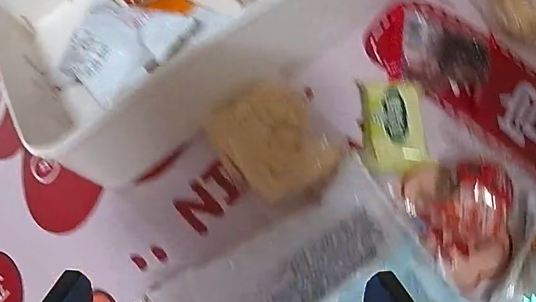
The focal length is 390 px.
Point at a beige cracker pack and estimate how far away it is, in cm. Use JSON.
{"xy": [271, 142], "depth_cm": 23.2}
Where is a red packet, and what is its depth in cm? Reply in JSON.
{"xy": [469, 212], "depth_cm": 19.5}
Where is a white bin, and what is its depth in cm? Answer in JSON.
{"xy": [163, 123], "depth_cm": 23.3}
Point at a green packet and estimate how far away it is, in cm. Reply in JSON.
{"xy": [392, 123], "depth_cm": 23.4}
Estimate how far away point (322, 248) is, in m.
0.198
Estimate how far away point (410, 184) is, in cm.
23.3
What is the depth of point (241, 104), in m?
0.241
